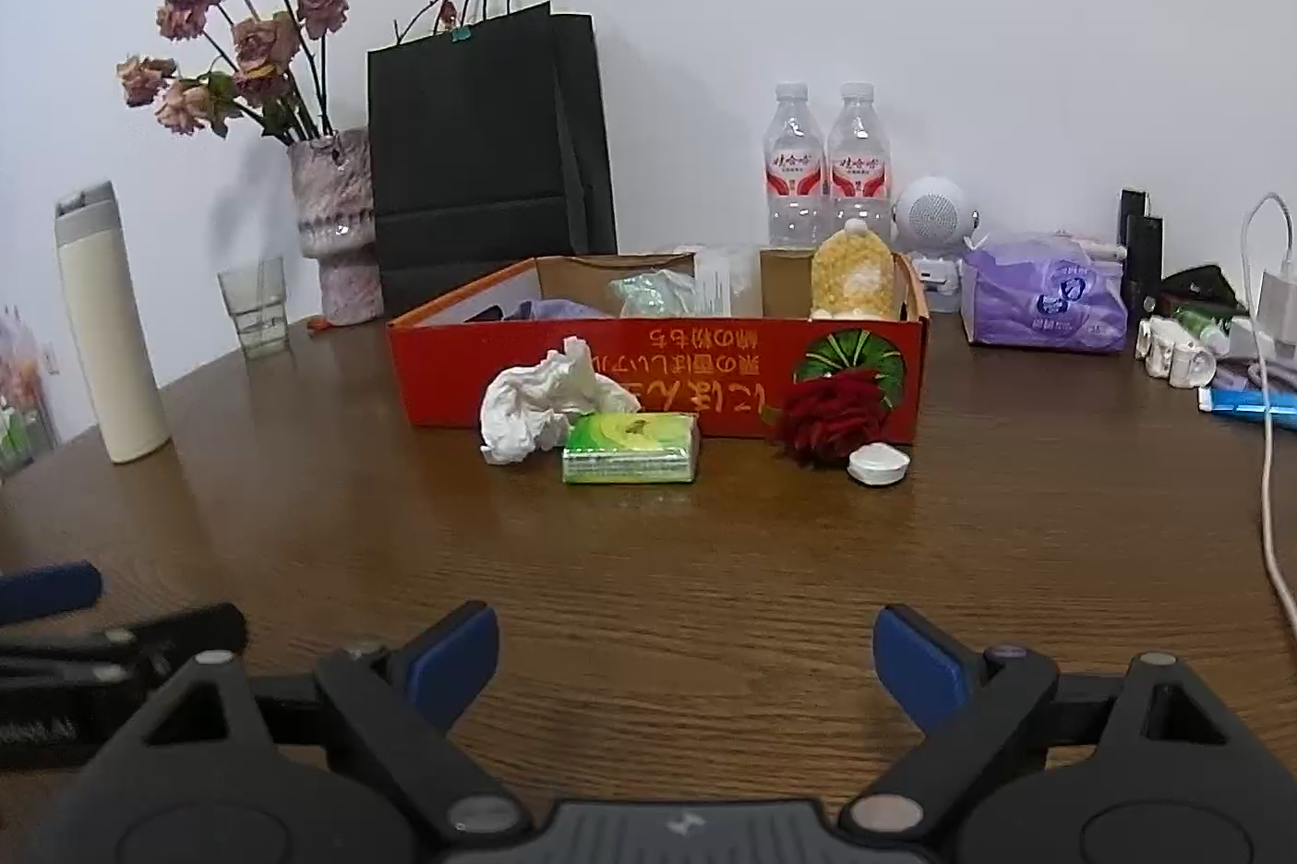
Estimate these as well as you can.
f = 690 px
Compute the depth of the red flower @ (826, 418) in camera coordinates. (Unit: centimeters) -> around 32.9 centimeters
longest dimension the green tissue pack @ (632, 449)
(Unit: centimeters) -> around 6.7 centimeters
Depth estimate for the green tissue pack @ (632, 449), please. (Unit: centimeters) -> around 33.7 centimeters
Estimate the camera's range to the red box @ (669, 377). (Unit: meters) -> around 0.374 meters
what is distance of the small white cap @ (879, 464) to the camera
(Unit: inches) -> around 12.6 inches
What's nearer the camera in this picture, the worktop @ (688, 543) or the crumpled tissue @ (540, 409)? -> the worktop
